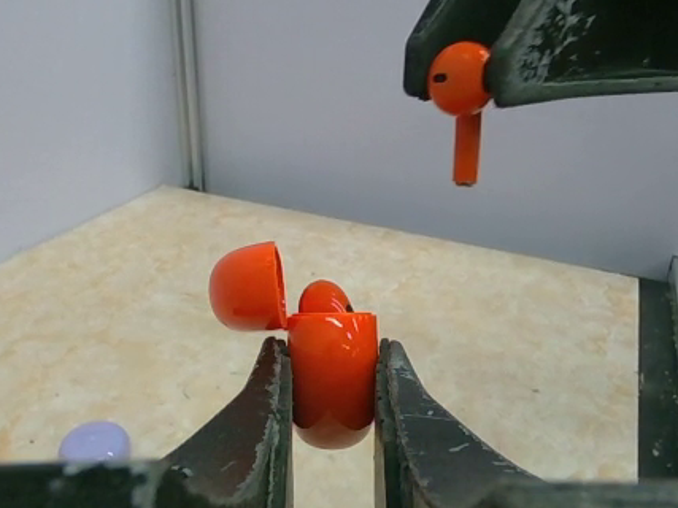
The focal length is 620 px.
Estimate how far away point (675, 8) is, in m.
0.16
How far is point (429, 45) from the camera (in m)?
0.14
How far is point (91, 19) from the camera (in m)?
0.78
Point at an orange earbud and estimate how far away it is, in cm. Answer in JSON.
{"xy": [458, 89], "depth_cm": 13.1}
